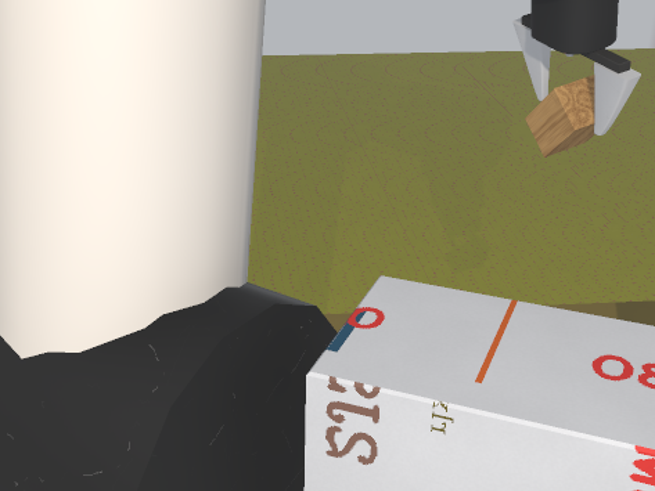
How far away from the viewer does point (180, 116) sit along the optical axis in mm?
261

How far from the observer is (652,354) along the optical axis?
0.841 ft

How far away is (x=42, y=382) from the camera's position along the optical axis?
27.6 centimetres

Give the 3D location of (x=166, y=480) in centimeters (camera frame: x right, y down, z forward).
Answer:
(-4.3, 6.3, 26.2)

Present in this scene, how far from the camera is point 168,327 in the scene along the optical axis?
27.4cm

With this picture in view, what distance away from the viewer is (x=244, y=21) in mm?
269

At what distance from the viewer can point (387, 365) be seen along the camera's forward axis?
24.8 centimetres

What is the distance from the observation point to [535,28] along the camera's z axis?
0.60m

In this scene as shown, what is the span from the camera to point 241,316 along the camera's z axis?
27.8 centimetres

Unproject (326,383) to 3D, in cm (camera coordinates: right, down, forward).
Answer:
(0.0, 3.4, 24.3)

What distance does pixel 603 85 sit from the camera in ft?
1.91
